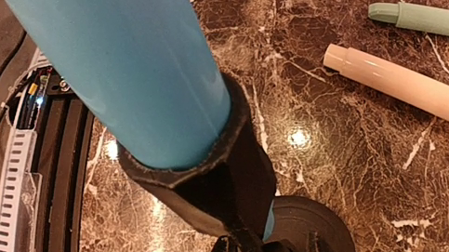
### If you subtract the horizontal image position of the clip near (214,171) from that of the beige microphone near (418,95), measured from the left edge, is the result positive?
yes

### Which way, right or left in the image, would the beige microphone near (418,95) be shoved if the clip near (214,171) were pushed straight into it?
right

